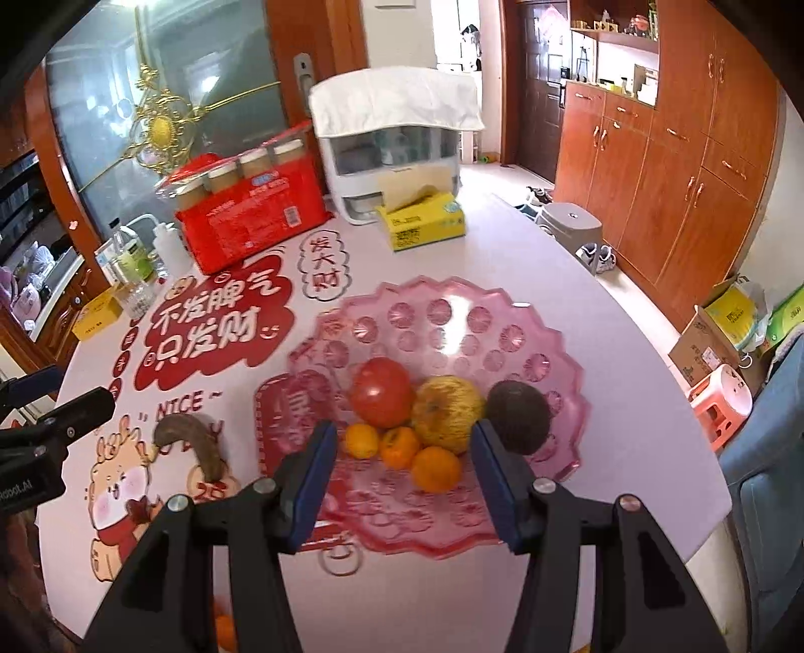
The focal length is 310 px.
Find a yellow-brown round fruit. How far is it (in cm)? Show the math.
Pixel: (447, 404)
Opposite edges: (438, 445), (456, 376)
Size in the image = sqrt((456 - 438)^2 + (445 - 376)^2) = 71 px
True size ≈ 6.1 cm
Distance from the camera = focal length * true size / size in the image = 310 * 6.1 / 71 = 26.6 cm
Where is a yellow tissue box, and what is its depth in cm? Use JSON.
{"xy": [433, 218], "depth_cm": 46.9}
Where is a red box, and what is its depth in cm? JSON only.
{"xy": [269, 207], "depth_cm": 49.9}
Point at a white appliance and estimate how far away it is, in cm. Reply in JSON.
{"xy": [378, 121], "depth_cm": 39.1}
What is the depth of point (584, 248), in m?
1.335
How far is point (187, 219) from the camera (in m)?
0.426
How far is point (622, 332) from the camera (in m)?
0.353
